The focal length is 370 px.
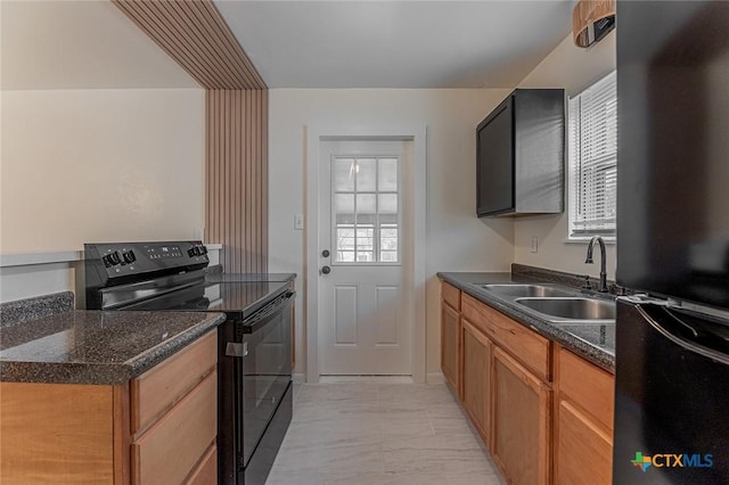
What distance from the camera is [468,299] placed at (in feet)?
7.20

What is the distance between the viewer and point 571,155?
215cm

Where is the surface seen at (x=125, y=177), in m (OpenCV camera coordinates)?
(-1.91, -0.52, 2.97)

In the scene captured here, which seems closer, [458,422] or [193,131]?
[458,422]

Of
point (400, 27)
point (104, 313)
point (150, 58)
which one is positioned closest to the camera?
point (104, 313)

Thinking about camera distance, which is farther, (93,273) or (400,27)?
(400,27)

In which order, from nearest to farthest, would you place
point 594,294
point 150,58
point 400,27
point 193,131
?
1. point 594,294
2. point 400,27
3. point 150,58
4. point 193,131

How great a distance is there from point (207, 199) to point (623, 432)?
2911 millimetres

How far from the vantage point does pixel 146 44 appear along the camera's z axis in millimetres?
2336

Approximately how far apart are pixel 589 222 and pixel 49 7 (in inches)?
123

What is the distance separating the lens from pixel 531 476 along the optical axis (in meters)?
1.37

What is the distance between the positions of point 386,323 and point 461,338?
0.83 m

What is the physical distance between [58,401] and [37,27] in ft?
8.05

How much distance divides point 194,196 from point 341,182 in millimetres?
1175

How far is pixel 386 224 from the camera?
10.1 feet

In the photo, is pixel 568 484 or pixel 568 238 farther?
pixel 568 238

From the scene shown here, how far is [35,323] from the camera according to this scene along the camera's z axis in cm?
119

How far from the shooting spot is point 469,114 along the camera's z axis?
297 centimetres

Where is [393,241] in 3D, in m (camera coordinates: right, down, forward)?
(0.24, 0.00, 3.08)

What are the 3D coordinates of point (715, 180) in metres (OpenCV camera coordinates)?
(0.52, -0.09, 0.55)

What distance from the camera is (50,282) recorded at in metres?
1.33

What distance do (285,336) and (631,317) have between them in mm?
1820

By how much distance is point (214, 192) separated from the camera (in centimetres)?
294
